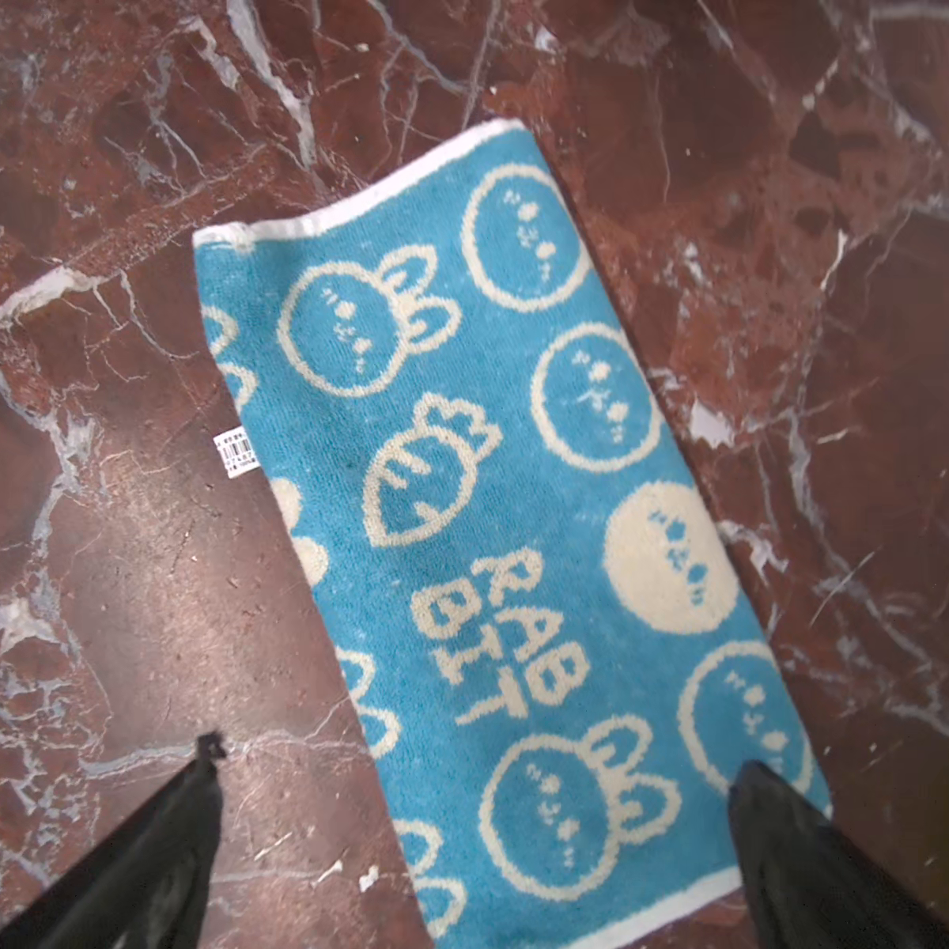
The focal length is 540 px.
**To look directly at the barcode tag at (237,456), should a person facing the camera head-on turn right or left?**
right

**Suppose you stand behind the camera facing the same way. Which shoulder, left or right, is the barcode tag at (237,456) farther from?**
right

